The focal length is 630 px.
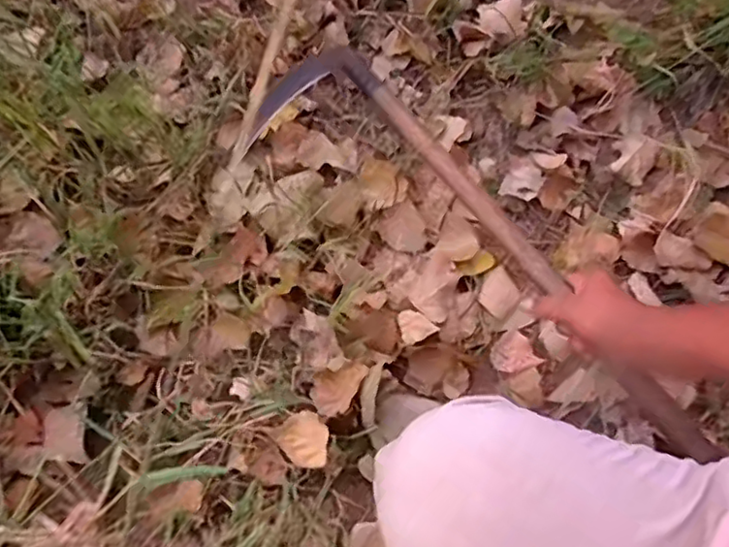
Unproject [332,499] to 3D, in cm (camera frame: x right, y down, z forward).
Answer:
(-3.9, 27.6, 77.0)

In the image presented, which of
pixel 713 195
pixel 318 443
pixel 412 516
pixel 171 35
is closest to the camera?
pixel 412 516

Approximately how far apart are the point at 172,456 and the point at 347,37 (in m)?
0.694

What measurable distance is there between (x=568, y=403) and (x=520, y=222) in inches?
10.16

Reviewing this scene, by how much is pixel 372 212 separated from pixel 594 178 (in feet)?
1.107

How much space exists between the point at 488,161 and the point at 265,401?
484mm

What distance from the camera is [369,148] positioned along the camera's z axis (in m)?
0.908

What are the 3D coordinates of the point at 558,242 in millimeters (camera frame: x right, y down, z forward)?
(271, -43, 883)

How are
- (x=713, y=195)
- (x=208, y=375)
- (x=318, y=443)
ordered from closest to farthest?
(x=318, y=443), (x=208, y=375), (x=713, y=195)

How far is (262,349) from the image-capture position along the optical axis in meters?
0.833

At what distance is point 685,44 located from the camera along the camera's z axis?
3.205ft

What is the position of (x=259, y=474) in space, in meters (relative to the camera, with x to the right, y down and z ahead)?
(-0.132, 0.252, 0.793)

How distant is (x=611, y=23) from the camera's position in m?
1.062

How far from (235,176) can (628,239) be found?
22.10 inches

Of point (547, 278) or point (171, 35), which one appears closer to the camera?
point (547, 278)

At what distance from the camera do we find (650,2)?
3.233 feet

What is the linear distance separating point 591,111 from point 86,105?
2.505 ft

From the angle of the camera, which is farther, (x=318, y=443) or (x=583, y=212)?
(x=583, y=212)

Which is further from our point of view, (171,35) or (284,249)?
(171,35)

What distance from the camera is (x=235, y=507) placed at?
75.9 centimetres

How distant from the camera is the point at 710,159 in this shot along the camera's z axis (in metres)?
0.917

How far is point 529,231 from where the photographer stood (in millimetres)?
891

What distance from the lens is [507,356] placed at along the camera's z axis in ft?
2.706
